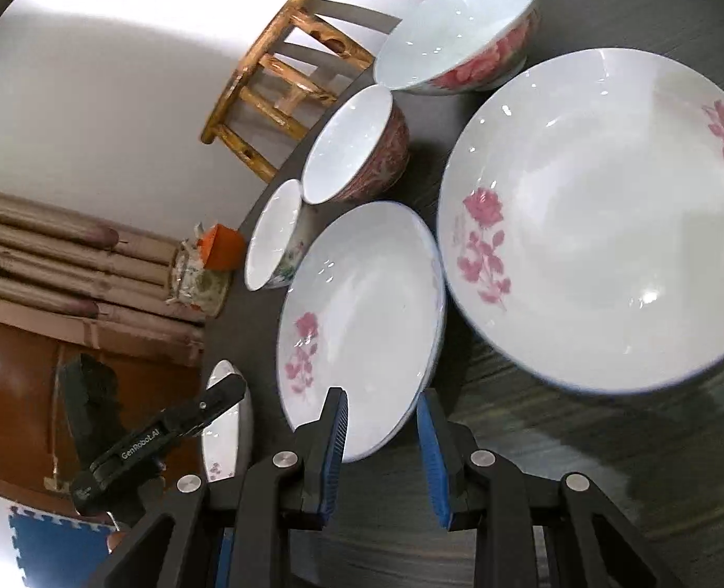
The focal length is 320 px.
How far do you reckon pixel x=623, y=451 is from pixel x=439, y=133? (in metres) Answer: 0.242 m.
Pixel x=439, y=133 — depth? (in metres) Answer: 0.228 m.
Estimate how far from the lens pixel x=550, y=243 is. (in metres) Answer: 0.138 m.
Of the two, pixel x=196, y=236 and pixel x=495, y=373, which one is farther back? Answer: Pixel x=196, y=236.
